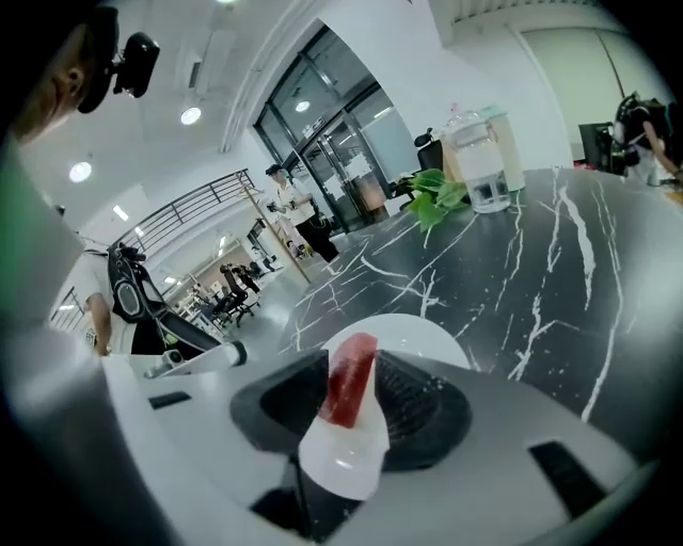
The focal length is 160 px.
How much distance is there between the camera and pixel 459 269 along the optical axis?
0.576 feet

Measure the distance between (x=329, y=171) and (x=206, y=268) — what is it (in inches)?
189.11

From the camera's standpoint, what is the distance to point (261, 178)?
4.207 metres

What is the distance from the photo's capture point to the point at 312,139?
3.064 metres

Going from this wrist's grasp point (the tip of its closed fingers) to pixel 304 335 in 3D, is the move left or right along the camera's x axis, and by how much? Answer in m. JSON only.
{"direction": "left", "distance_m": 0.057}

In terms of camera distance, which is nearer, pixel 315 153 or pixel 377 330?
pixel 377 330

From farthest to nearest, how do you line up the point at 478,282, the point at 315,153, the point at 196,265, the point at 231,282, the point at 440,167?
the point at 196,265 → the point at 315,153 → the point at 231,282 → the point at 440,167 → the point at 478,282

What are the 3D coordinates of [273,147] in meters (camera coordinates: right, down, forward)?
(-2.081, -3.561, 3.764)

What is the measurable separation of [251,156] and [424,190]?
558.2cm

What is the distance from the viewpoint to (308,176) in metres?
3.835

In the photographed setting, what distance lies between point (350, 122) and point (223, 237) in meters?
5.022

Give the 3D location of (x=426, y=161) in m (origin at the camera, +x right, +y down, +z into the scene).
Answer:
(0.977, -1.330, 1.621)

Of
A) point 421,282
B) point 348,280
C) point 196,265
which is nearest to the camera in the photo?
point 421,282

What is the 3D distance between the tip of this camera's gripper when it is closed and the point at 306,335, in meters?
0.144

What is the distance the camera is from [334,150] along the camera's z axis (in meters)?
3.151

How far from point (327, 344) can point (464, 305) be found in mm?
152

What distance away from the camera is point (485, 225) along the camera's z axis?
21.3 centimetres

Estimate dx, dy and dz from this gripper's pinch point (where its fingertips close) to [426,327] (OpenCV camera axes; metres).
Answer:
(0.078, -0.003, 0.023)

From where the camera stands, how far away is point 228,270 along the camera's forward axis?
2905 mm

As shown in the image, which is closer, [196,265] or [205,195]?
[205,195]

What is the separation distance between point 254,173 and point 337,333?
19.144 ft

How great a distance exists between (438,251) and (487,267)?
90 millimetres

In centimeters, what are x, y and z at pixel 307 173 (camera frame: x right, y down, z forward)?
(-98.7, -254.1, 376.8)

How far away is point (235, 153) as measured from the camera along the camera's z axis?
3.981 metres

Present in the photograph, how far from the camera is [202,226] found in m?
3.459

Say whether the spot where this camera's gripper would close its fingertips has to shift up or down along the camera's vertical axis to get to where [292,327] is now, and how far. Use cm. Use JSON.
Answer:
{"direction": "down", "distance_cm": 5.0}

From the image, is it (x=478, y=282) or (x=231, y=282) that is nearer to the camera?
(x=478, y=282)
